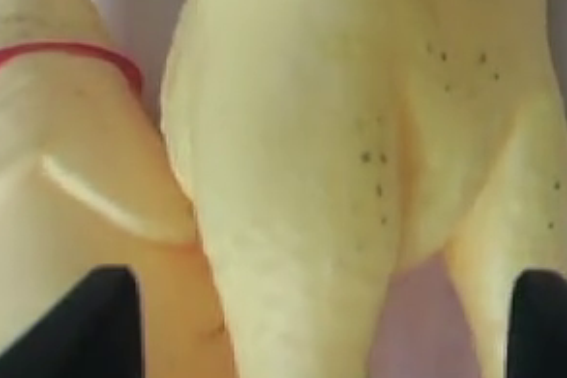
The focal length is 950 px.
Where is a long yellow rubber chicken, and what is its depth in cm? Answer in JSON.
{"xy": [364, 109], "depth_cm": 16.3}
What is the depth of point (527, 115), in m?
0.19
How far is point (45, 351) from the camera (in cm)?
9.2
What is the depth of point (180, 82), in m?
0.18
